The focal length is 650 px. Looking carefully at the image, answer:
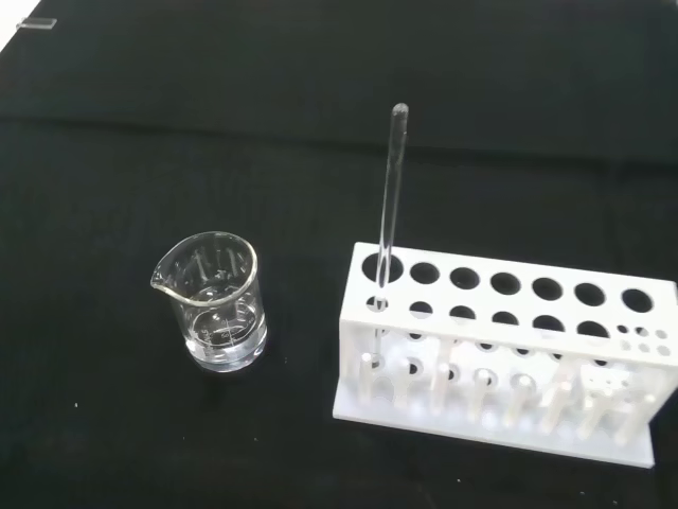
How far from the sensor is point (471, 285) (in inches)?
18.45

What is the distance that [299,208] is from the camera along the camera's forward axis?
0.626 metres

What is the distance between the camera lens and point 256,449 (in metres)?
0.472

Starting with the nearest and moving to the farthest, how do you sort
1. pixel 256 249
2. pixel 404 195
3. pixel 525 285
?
1. pixel 525 285
2. pixel 256 249
3. pixel 404 195

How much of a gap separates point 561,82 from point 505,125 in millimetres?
110

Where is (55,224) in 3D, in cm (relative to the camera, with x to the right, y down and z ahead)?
(-26.9, -2.9, 61.3)

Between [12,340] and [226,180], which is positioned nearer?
[12,340]

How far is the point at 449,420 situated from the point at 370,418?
5.9cm

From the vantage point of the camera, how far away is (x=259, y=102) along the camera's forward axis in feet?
2.401

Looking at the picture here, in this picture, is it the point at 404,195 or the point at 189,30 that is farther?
the point at 189,30

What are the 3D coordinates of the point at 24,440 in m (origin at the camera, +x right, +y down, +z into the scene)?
(-0.231, 0.135, 0.476)

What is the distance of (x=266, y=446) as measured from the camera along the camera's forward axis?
473mm

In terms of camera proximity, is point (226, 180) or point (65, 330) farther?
point (226, 180)

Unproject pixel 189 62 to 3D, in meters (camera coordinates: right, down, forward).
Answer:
(-0.183, -0.232, 0.781)

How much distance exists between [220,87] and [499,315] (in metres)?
0.455

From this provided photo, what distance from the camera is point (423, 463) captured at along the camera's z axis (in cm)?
46.5

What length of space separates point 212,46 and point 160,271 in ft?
1.427

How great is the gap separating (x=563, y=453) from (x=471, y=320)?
124 mm

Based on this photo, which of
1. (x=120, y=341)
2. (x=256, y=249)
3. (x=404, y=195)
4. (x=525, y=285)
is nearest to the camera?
(x=525, y=285)

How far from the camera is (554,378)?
454mm

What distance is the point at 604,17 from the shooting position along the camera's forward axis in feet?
2.772

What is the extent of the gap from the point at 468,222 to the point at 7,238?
428 mm

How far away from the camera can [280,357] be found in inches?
20.48
